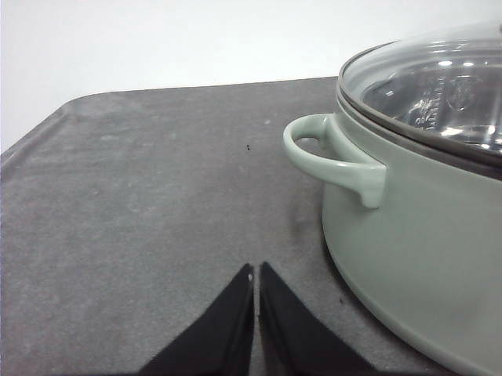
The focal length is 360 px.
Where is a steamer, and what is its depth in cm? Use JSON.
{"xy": [416, 236], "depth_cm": 16.7}
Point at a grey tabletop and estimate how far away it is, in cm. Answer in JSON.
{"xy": [150, 204], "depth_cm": 38.2}
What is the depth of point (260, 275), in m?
0.117
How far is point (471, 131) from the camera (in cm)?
31.7
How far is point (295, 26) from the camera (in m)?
0.672
